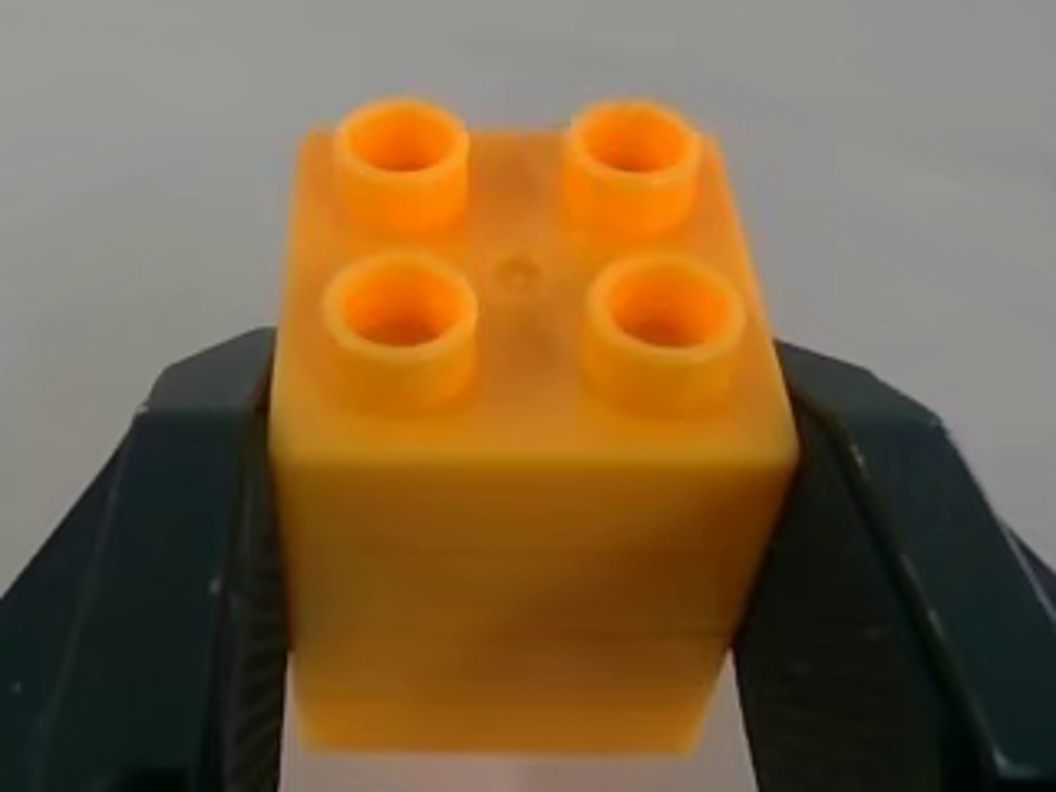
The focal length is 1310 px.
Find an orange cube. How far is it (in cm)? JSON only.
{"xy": [526, 427], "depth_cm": 7.7}
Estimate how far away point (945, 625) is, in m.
0.062
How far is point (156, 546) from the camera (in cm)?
6.7
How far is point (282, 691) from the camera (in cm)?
7.9
